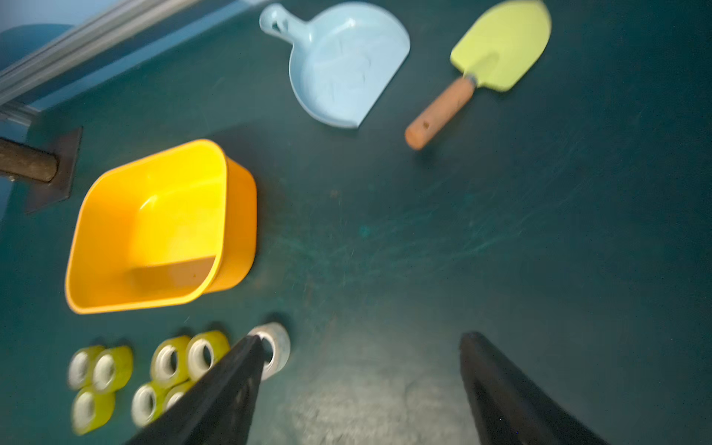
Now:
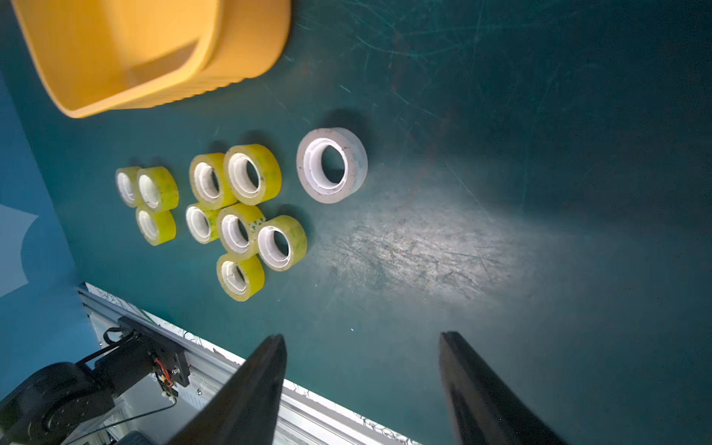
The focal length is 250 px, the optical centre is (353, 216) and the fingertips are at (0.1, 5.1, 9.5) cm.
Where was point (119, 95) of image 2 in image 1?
[128, 304]
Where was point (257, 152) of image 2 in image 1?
[216, 339]
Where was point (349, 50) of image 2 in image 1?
[284, 279]
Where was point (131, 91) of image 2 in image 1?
[140, 303]
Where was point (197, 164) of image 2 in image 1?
[164, 346]
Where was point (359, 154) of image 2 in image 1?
[284, 343]
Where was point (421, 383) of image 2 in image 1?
out of view
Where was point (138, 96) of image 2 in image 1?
[143, 306]
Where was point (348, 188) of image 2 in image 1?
[274, 367]
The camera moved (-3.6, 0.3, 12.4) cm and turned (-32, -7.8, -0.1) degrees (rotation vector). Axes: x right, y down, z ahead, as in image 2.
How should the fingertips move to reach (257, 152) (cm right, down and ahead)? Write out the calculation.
Match in image 1: (216, 339)
Lens distortion: small, but non-square pixels can throw off triangulation
Estimated depth ~ 20.0 cm
Right of the camera ~ -7.7 cm
Down from the camera ~ -4.7 cm
From the fingertips = (right, down, depth) - fingertips = (-7.7, -4.7, 20.0) - (0.1, 5.1, 9.5) = (-7.8, -9.8, 10.5) cm
Between the fingers? no
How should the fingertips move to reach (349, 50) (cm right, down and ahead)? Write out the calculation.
Match in image 1: (284, 279)
Lens distortion: small, but non-square pixels can throw off triangulation
Estimated depth ~ 15.7 cm
Right of the camera ~ -0.3 cm
Down from the camera ~ -9.7 cm
From the fingertips = (right, down, depth) - fingertips = (-0.3, -9.7, 15.7) - (0.1, 5.1, 9.5) = (-0.4, -14.8, 6.2) cm
Between the fingers? no
